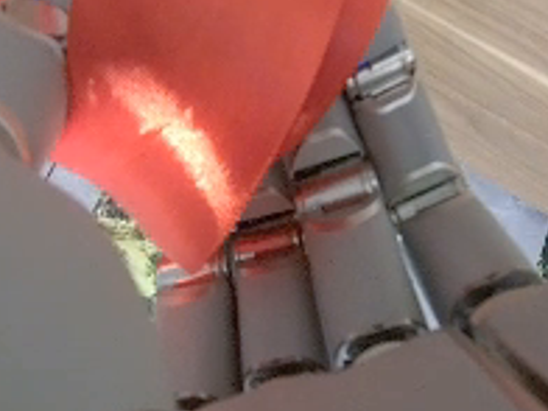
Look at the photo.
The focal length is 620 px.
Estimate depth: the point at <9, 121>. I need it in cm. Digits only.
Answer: 7.9
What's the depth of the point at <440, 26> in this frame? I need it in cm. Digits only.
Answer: 44.2
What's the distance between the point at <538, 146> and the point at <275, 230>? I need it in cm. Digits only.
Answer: 45.0
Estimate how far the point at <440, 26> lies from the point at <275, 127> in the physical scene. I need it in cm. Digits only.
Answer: 37.4
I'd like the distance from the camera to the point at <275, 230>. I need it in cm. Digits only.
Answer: 12.6
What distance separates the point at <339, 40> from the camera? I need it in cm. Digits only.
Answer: 10.2
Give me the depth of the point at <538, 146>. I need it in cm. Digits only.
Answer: 52.4
